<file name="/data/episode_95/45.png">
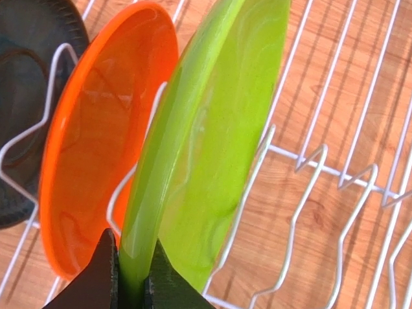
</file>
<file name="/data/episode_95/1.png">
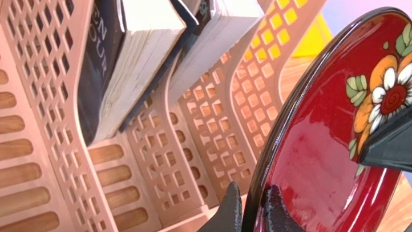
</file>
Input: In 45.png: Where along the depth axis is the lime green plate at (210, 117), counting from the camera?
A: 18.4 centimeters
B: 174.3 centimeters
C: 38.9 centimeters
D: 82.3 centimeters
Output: A: 18.4 centimeters
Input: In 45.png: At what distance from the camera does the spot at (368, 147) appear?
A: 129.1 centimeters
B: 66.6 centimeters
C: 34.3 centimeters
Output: C: 34.3 centimeters
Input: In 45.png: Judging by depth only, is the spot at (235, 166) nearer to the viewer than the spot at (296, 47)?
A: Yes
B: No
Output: A: Yes
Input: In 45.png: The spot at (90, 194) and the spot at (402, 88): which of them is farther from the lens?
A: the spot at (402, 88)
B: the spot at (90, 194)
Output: A: the spot at (402, 88)
